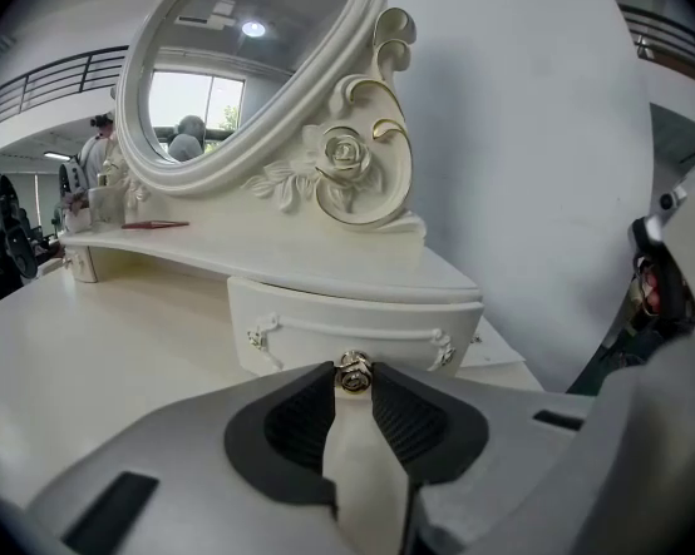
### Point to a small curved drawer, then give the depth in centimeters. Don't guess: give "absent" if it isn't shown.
(x=346, y=321), 10.7 cm

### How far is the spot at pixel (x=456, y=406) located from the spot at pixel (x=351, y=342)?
6.4 cm

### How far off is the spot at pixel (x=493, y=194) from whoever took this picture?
33.1 cm

